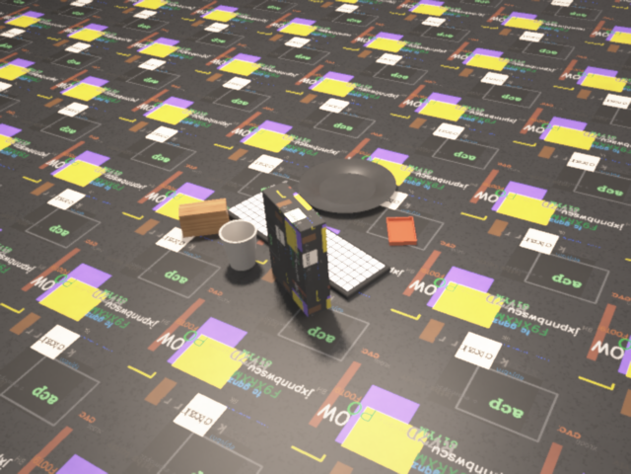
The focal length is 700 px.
In terms of depth, which comes first from the camera: the box located at 298,248 or the plate located at 347,185?
the box

Is the distance from the camera to the tray located at 400,231 greater than the distance to point 280,193? (Y/N)
Y

How far is the box located at 298,248 away from the cup located at 242,250?
21 cm

For the cup located at 242,250 and point 560,92, which is farther from the camera?
point 560,92

Estimate how far from the lens point 574,49 is.
234 cm

How far is point 219,211 from where the picture was taken?
161 cm

Check if point 297,301 is closer to camera than point 42,231. (Y/N)
Y

Is point 441,160 less than 110 cm from the camera? (Y/N)
N

